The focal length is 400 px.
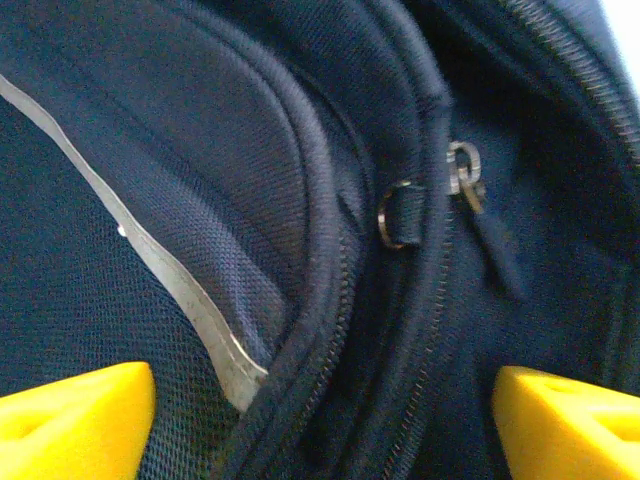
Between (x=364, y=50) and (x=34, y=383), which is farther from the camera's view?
(x=34, y=383)

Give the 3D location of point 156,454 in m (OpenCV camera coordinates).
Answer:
(-0.036, 0.048, 0.088)

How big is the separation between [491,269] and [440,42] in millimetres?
52

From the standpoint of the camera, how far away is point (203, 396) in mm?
86

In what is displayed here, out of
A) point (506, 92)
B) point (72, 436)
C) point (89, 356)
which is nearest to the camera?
point (72, 436)

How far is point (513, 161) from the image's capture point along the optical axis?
9.2 centimetres

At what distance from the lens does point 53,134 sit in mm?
125

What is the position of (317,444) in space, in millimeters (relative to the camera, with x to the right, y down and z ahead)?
(0, 43, 83)

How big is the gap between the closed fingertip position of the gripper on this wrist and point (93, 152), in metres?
0.091

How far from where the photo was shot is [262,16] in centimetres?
9.4

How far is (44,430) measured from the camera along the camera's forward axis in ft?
0.205

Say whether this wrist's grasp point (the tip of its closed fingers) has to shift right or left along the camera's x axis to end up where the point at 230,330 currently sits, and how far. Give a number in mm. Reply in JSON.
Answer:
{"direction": "left", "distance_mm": 19}

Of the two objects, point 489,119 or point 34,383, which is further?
point 34,383

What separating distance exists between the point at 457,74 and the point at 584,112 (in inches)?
1.10

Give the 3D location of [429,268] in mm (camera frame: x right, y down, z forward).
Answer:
(22, 5, 79)

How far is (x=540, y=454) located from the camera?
0.250 ft

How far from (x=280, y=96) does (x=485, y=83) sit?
46 millimetres

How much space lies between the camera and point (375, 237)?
3.40 inches

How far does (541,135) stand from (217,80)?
7.5 cm

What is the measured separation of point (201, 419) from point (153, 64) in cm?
9.3

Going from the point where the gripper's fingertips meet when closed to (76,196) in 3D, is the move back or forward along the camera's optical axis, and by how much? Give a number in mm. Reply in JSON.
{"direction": "forward", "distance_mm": 37}

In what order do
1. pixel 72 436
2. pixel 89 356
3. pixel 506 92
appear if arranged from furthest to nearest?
1. pixel 89 356
2. pixel 506 92
3. pixel 72 436

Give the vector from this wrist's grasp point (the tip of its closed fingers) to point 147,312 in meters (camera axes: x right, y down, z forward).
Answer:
(-0.045, -0.016, 0.007)

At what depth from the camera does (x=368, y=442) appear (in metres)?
0.081

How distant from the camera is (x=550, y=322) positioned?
0.089 metres

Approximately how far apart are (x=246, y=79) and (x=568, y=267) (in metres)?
0.084
